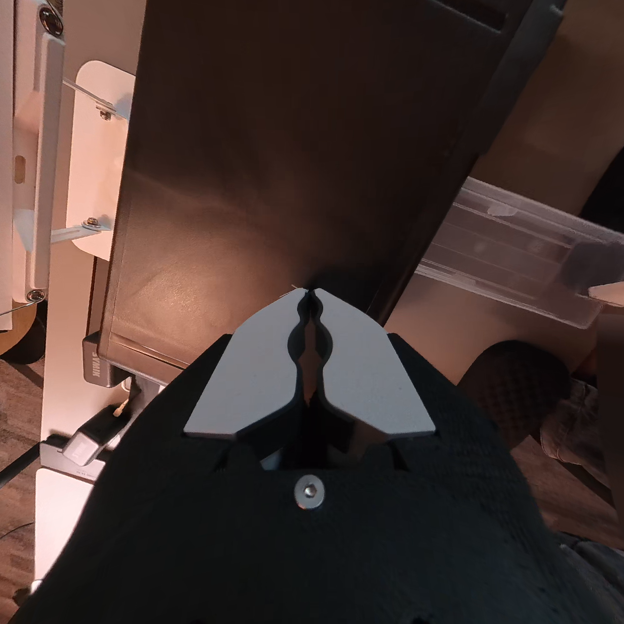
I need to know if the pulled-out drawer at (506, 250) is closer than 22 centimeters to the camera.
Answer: Yes
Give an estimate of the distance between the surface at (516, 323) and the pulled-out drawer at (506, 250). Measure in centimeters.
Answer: About 26.1 centimeters apart.
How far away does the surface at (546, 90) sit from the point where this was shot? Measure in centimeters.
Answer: 27.6 centimeters or so.
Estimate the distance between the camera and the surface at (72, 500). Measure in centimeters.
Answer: Roughly 54.3 centimeters.
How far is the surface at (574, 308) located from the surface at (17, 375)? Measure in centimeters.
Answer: My estimate is 213.8 centimeters.
